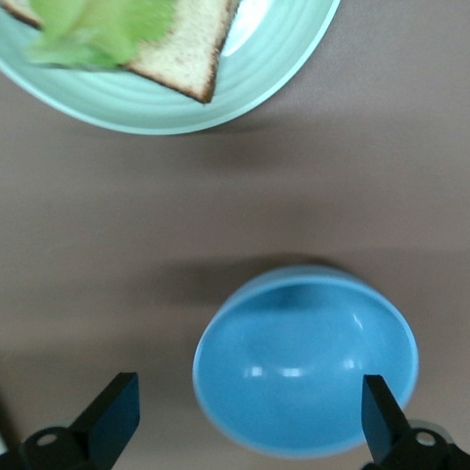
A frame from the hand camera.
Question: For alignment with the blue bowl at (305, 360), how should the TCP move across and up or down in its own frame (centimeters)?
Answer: Move 3.1 centimeters to the right and 3.5 centimeters down.

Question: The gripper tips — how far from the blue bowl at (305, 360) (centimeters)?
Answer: Around 11.7 centimeters to the blue bowl at (305, 360).

